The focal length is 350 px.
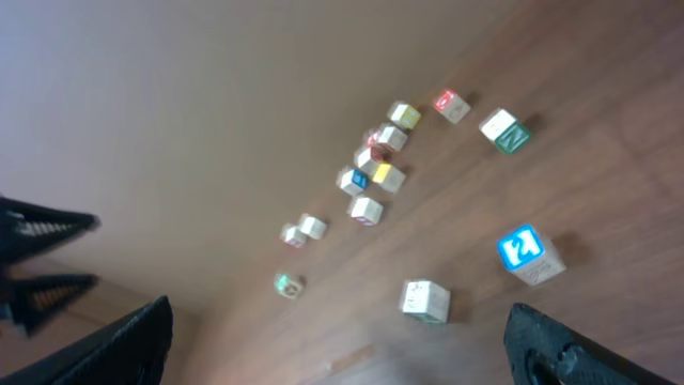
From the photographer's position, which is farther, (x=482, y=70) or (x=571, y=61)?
(x=482, y=70)

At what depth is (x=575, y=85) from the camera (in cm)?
33.4

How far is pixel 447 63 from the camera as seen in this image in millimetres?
556

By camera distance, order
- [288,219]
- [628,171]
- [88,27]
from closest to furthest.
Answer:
[628,171], [88,27], [288,219]

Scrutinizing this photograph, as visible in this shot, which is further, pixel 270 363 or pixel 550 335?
pixel 270 363

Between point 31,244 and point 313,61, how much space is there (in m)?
0.43

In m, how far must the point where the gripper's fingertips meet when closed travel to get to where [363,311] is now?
0.35

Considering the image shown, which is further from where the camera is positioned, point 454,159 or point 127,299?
point 127,299

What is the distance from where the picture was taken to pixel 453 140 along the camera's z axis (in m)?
0.45

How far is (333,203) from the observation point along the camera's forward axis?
0.66m

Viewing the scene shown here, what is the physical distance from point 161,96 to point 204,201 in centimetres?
25.1

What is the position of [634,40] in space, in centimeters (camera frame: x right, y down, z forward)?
(26.5, -13.6, 30.7)

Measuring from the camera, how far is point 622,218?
243mm

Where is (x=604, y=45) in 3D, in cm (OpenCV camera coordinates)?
(25.6, -14.1, 33.1)

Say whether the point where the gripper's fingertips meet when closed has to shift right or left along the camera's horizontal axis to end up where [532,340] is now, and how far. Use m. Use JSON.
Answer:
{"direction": "right", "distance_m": 0.046}

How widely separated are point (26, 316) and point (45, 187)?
1.765 feet

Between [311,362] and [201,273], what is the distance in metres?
0.59

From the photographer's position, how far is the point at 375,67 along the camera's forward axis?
562 millimetres

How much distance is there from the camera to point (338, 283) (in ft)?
1.66

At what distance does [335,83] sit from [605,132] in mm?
396

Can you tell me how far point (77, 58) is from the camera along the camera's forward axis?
559mm

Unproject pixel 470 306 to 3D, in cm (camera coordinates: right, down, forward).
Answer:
(11.8, 10.2, 30.7)

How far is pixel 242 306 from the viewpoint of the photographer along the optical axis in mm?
789

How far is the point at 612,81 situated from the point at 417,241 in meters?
0.24

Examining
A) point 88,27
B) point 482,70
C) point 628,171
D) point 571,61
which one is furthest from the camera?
point 88,27

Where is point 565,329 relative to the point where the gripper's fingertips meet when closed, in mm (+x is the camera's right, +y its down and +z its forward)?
(50, -5, -20)

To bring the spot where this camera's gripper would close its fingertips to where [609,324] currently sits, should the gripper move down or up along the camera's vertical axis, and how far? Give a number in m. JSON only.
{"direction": "down", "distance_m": 0.050}
